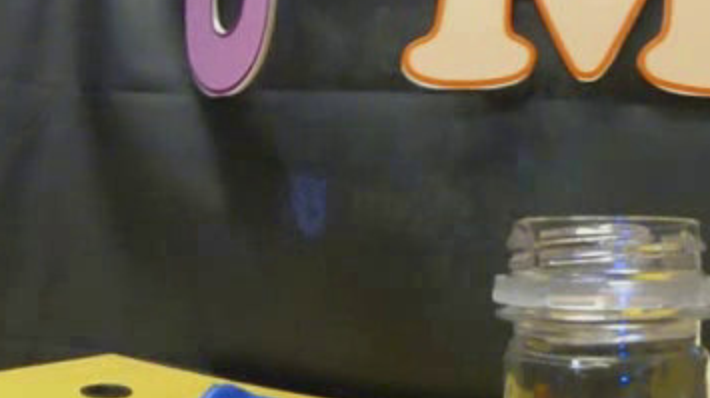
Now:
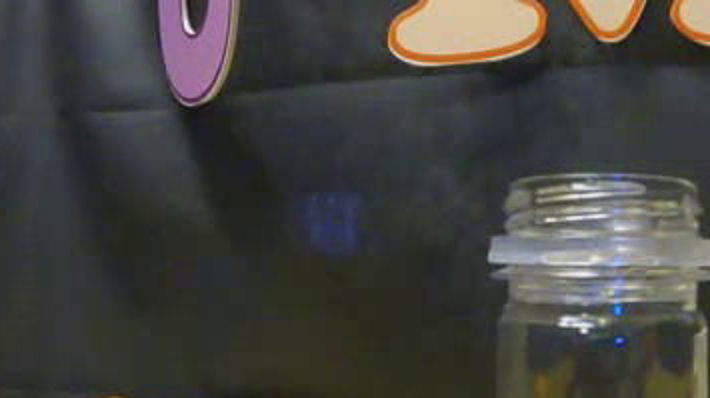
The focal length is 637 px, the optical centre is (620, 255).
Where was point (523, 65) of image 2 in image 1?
[512, 93]
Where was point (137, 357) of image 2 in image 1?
[138, 317]
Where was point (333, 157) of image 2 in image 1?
[341, 156]
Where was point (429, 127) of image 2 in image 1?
[427, 138]
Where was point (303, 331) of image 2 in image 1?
[300, 304]
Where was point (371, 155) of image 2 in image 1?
[375, 158]
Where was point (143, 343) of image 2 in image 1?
[146, 306]
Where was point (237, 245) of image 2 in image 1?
[246, 225]
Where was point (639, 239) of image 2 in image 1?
moved
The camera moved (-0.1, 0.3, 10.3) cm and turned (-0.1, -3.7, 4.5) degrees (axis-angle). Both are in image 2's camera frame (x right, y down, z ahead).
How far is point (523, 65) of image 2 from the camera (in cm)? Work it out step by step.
Match in image 1: (512, 93)
Lens distortion: too large to triangulate
Depth ≈ 46.7 cm
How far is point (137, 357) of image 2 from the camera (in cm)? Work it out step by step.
Match in image 1: (138, 317)
Lens distortion: too large to triangulate
Depth ≈ 58.0 cm
